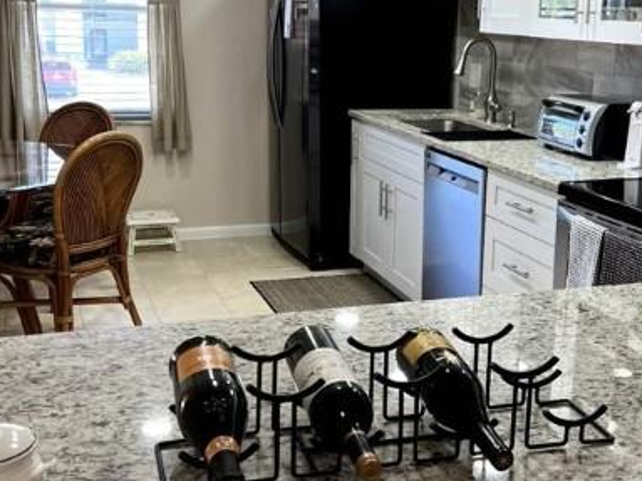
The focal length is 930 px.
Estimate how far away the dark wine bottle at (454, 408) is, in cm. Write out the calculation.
Endpoints: (410, 331), (504, 472)
Actual span ~ 22.1 cm
Span in the image = sqrt((504 - 410)**2 + (472 - 331)**2) = 169 px
Depth = focal length * actual span / span in the image = 930 * 22.1 / 169 = 121.6 cm
